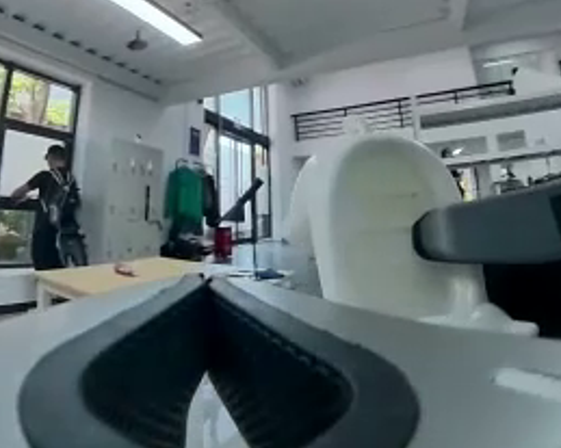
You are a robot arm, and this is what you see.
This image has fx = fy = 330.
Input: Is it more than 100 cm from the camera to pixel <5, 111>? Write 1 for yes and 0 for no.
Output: 1
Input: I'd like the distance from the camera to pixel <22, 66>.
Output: 247 cm
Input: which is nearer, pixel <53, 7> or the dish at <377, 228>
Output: the dish at <377, 228>
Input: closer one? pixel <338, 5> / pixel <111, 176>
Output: pixel <338, 5>
